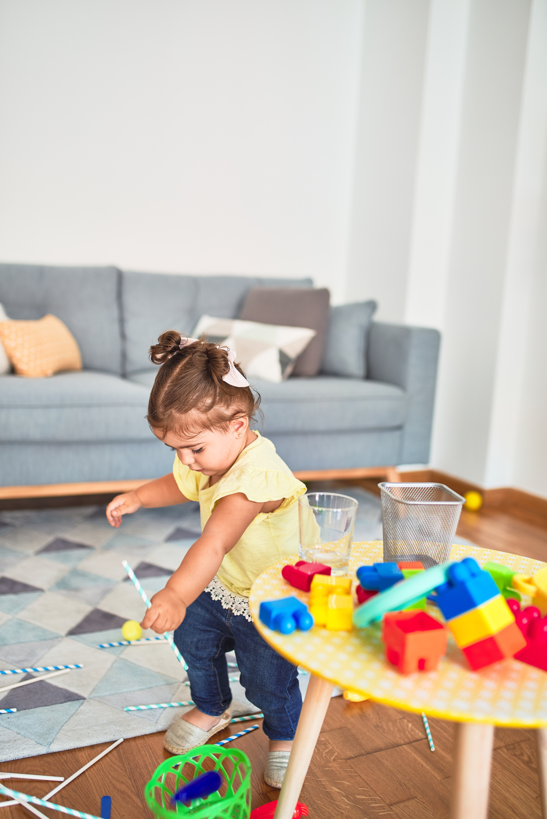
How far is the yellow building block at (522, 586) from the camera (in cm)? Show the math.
Edge pixels: (512, 578), (537, 589)
True size: about 3.0 cm
Size in pixels = sqrt((537 - 512)^2 + (589 - 578)^2) = 27 px
Focal length: about 650 px
Distance from the camera = focal length * true size / size in pixels = 650 * 3.0 / 27 = 72.2 cm
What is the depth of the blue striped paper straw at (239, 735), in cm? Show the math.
Edge pixels: (216, 745), (258, 725)
True size: about 7.6 cm
Size in pixels = sqrt((258 - 216)^2 + (745 - 725)^2) = 47 px
Distance from the camera = focal length * true size / size in pixels = 650 * 7.6 / 47 = 105.1 cm
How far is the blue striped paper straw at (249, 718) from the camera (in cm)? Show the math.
Edge pixels: (230, 720), (264, 715)
True size: about 5.8 cm
Size in pixels = sqrt((264 - 230)^2 + (720 - 715)^2) = 34 px
Distance from the camera = focal length * true size / size in pixels = 650 * 5.8 / 34 = 110.9 cm
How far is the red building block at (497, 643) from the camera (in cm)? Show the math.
Edge pixels: (468, 662), (522, 634)
True size: about 5.3 cm
Size in pixels = sqrt((522 - 468)^2 + (662 - 634)^2) = 61 px
Distance from the camera = focal length * true size / size in pixels = 650 * 5.3 / 61 = 56.5 cm
